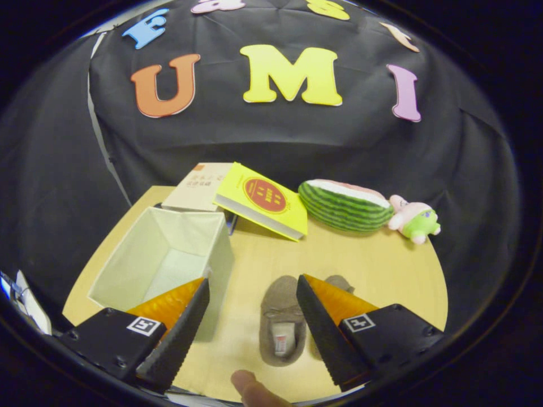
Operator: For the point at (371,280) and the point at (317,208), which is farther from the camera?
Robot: point at (317,208)
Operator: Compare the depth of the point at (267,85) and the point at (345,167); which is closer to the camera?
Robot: point at (267,85)
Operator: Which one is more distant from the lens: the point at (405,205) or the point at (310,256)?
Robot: point at (405,205)
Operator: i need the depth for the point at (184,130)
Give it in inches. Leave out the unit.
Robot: 25.2
